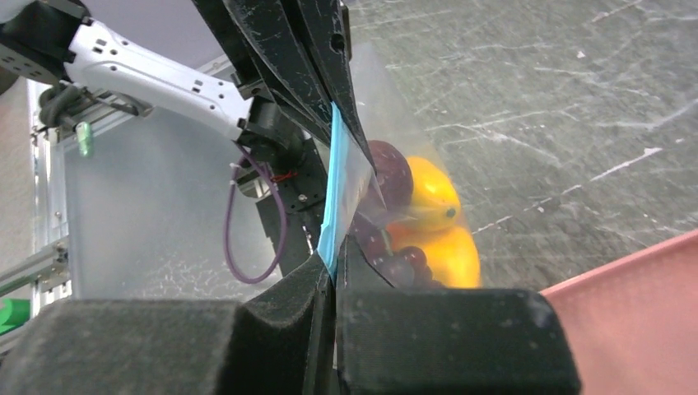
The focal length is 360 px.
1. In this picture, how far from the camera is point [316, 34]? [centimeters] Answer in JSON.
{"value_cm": 17.1}
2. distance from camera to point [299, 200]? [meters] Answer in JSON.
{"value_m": 0.564}
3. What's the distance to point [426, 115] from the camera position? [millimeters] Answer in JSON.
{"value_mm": 572}
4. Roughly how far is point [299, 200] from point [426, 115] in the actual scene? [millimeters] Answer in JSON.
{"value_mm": 244}
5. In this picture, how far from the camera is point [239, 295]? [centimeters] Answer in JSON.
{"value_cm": 54.5}
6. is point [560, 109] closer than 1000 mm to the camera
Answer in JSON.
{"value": true}
